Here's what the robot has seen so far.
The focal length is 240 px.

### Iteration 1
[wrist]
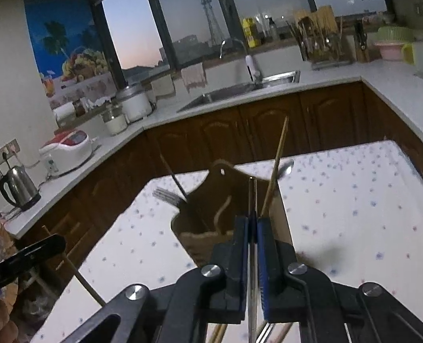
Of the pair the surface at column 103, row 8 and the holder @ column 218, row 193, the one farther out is the surface at column 103, row 8.

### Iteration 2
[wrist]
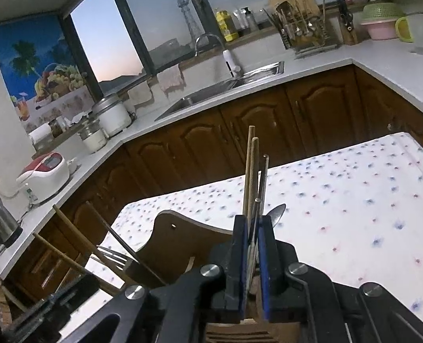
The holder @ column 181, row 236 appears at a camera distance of 0.2 metres.
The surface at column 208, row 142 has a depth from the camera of 1.4 metres.
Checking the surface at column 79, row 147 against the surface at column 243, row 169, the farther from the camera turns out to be the surface at column 79, row 147.

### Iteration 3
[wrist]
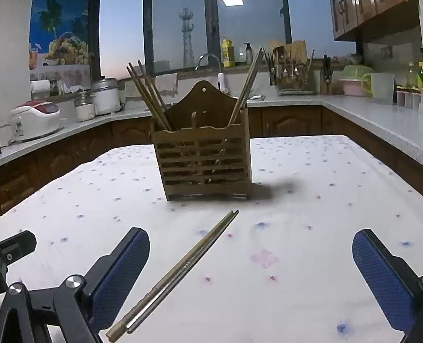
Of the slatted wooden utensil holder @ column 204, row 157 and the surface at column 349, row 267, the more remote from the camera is the slatted wooden utensil holder @ column 204, row 157.
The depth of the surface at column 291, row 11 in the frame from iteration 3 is 1.7 metres.
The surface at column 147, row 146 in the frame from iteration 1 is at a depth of 1.7 metres.
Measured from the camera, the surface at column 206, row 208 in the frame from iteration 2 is 0.5 metres away.
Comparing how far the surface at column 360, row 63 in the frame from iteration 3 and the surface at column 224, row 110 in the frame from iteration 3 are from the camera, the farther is the surface at column 360, row 63 in the frame from iteration 3.
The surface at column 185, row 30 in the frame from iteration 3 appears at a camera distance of 2.0 metres.
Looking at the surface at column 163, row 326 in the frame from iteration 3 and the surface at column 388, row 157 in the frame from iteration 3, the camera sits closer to the surface at column 163, row 326 in the frame from iteration 3.
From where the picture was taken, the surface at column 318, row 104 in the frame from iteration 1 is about 1.2 metres away.
